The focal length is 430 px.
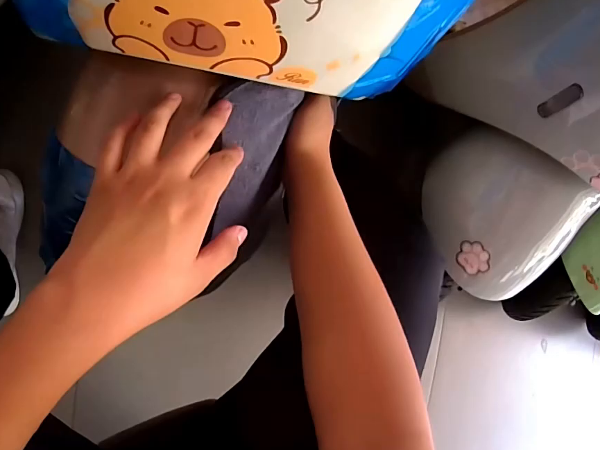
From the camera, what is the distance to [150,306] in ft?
0.759

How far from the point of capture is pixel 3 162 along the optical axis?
65.1 cm

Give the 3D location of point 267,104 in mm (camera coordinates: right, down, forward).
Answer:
(-24, -103, 354)

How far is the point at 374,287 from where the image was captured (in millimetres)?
353

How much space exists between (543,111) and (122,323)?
0.466m

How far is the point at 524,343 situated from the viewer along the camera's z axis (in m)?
1.103

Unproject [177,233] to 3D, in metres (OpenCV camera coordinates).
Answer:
(-0.072, 0.004, 0.246)

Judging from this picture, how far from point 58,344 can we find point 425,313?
36.3cm

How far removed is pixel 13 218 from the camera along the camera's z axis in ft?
2.123

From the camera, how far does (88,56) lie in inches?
13.24

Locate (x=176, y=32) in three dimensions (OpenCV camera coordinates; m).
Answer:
(-0.070, -0.125, 0.244)

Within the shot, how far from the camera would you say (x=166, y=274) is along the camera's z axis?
238mm

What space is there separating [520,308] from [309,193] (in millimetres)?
782

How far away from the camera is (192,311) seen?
37.05 inches

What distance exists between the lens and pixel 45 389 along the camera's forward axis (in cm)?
19.7
